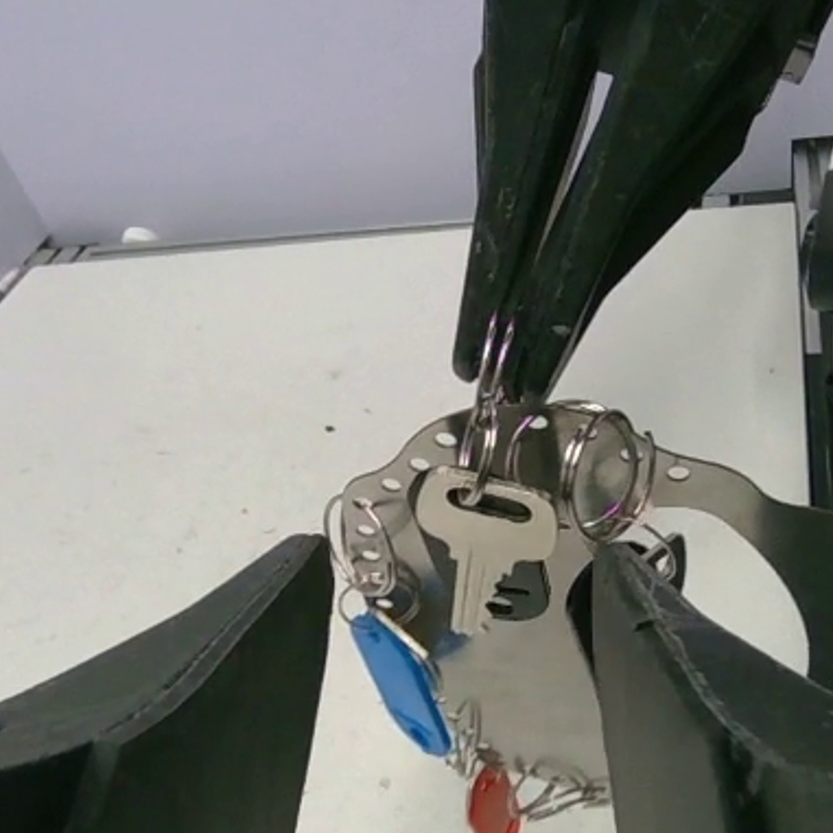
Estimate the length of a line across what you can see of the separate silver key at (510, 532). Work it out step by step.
Actual span ≈ 1.9 cm
Edges: (451, 552), (555, 518)
Span in the image = √((555 − 451)² + (552 − 518)²) = 109 px
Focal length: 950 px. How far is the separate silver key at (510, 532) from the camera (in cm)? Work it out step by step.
Distance from the camera = focal length × actual span / span in the image = 950 × 1.9 / 109 = 16.6 cm
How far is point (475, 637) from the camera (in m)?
0.170
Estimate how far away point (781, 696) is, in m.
0.085
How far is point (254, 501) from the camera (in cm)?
60.1
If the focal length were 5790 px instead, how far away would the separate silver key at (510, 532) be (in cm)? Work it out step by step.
Distance from the camera = focal length × actual span / span in the image = 5790 × 1.9 / 109 = 100.9 cm
